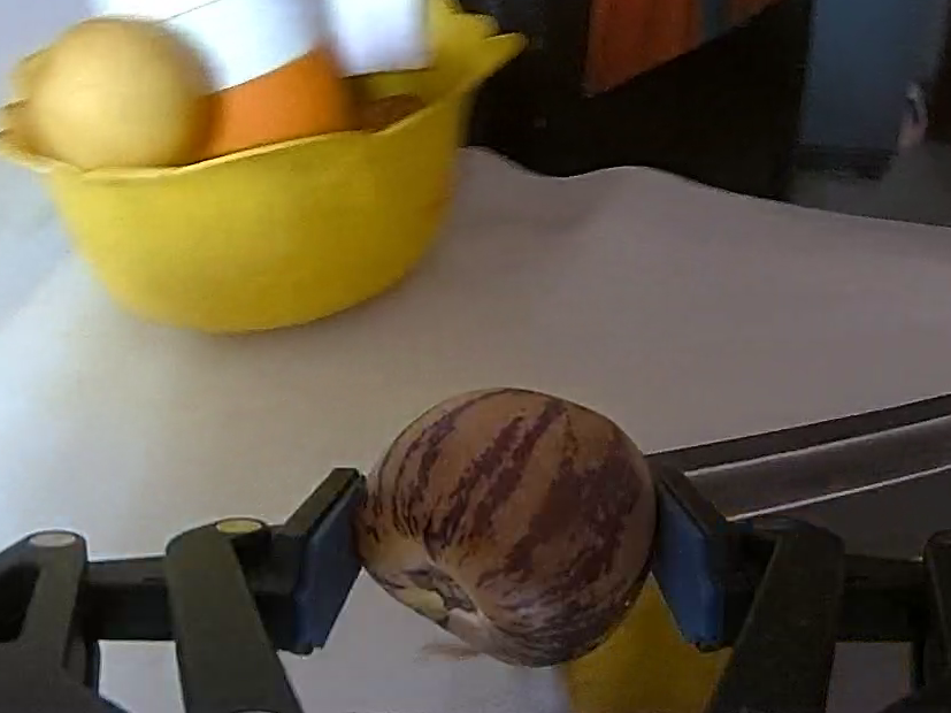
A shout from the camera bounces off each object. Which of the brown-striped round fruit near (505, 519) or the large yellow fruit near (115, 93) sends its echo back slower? the large yellow fruit
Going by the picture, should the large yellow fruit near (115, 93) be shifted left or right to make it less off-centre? right
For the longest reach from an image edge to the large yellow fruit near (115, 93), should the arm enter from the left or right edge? right
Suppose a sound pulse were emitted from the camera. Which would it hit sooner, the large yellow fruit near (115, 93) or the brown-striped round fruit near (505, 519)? the brown-striped round fruit
